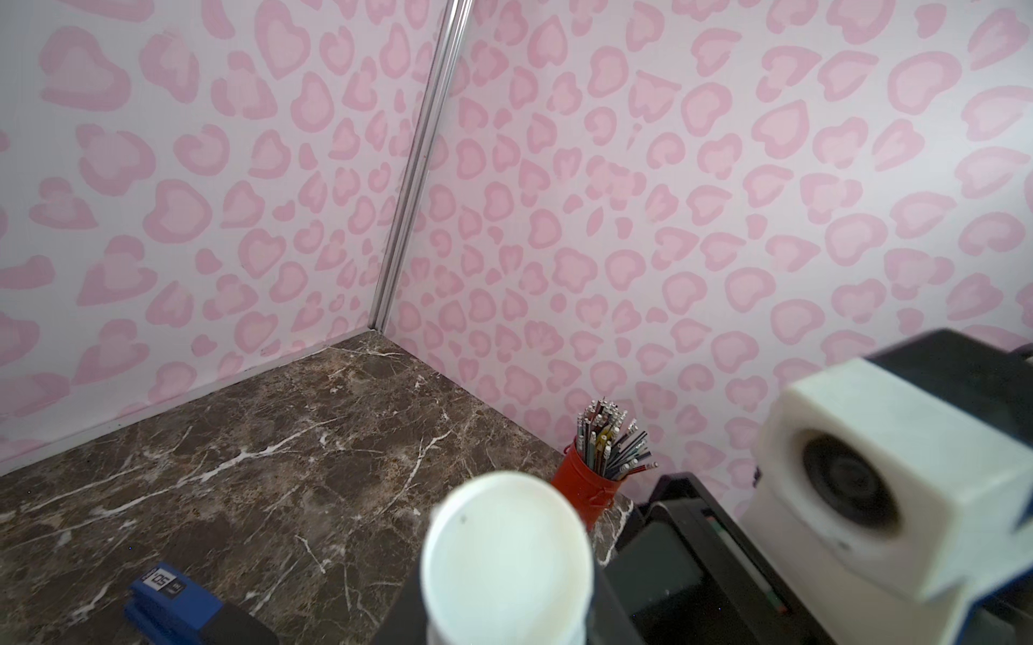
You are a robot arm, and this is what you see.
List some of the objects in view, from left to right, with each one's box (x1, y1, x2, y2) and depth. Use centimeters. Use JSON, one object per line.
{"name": "blue stapler", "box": [125, 562, 279, 645], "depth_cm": 29.6}
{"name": "red bucket", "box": [551, 444, 621, 532], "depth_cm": 53.8}

